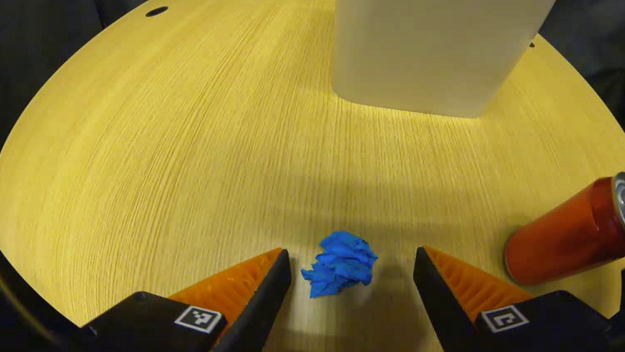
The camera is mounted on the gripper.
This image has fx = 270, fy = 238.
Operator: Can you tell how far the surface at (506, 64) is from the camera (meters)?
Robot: 0.150
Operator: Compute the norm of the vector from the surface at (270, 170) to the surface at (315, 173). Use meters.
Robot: 0.033
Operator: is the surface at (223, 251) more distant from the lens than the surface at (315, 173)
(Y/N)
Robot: N
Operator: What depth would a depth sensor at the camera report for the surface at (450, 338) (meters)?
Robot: 0.079
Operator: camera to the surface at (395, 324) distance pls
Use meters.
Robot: 0.134
